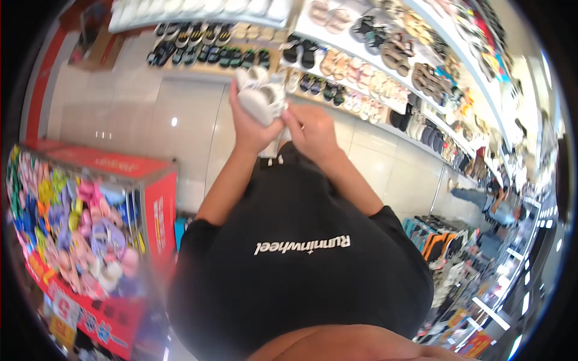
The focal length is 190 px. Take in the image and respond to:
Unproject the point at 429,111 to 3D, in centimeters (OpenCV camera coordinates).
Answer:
(104.6, -51.9, 101.3)

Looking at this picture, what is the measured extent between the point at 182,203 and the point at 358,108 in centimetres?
176.3

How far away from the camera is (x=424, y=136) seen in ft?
4.648

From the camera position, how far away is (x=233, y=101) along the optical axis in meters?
0.315

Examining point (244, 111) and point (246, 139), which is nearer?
point (244, 111)

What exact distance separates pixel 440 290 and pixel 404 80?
2476mm

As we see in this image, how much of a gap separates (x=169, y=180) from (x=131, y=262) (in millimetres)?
629

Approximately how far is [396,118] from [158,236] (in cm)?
199.7

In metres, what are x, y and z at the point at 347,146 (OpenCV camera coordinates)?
(0.558, -0.333, 1.694)

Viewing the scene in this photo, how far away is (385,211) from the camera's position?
0.401 meters

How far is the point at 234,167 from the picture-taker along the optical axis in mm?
370

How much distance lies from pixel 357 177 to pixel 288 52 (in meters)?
0.922

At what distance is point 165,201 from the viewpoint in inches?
40.78

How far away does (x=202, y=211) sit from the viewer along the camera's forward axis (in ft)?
1.274

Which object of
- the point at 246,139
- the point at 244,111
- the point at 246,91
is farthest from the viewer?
the point at 246,139

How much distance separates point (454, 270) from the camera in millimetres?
1443

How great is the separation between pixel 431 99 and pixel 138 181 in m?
1.597

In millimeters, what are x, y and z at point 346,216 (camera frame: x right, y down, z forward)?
(84, 52, 261)

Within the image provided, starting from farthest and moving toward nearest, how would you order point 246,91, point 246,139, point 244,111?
1. point 246,139
2. point 244,111
3. point 246,91

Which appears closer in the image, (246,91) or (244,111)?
(246,91)

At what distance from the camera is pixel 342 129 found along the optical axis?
1580mm

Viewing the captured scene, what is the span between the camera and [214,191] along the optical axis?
15.13 inches
